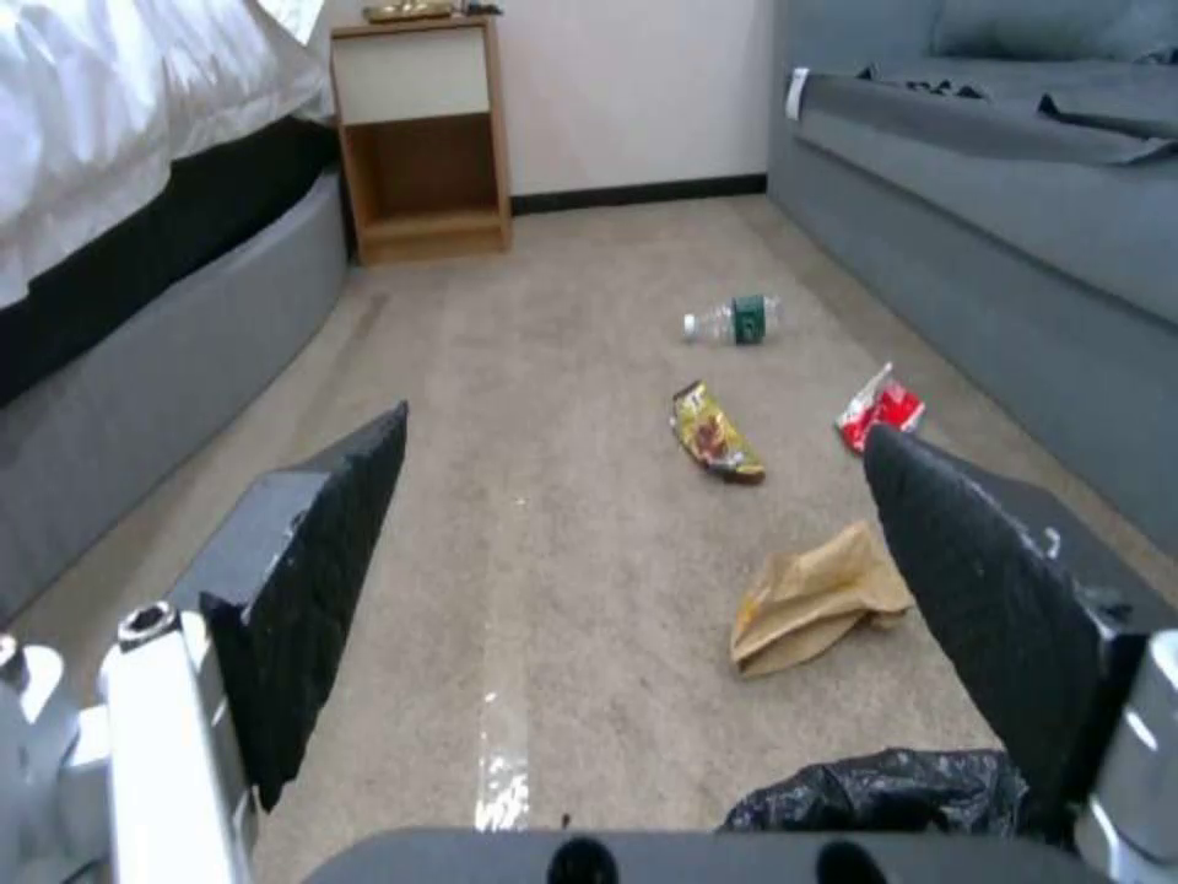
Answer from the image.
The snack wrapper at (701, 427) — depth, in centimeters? 89.9
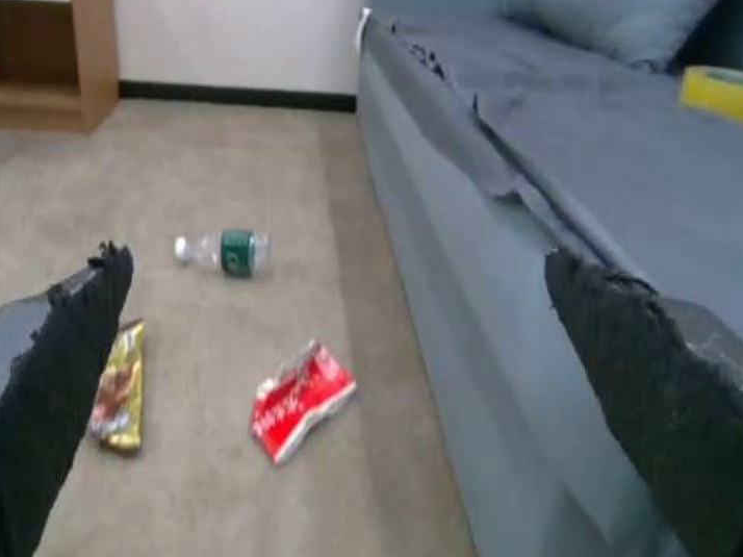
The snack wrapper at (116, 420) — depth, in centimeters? 66.6
